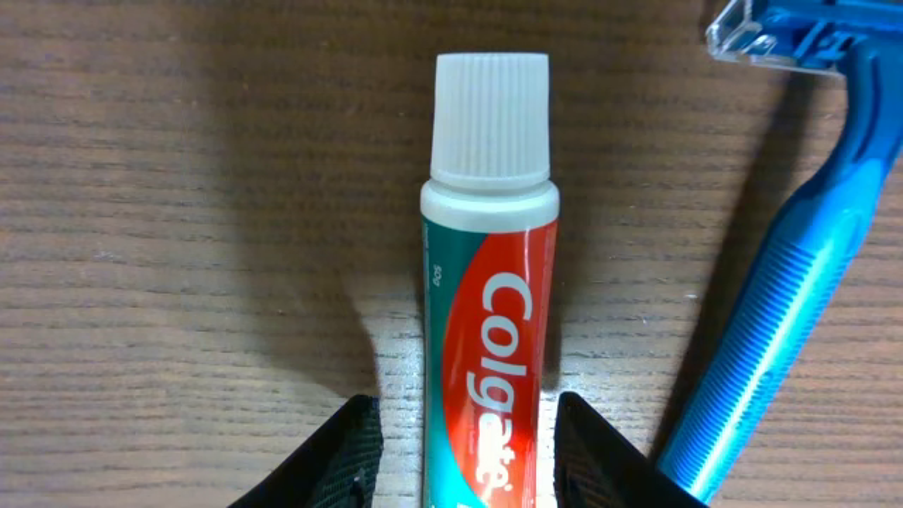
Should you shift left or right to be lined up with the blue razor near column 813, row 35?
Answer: right
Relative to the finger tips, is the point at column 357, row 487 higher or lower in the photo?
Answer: lower
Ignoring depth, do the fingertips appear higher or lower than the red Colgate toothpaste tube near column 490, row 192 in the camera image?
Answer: lower
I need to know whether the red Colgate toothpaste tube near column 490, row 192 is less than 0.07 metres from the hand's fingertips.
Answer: yes
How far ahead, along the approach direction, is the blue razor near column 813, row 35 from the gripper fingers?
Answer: 0.005 metres
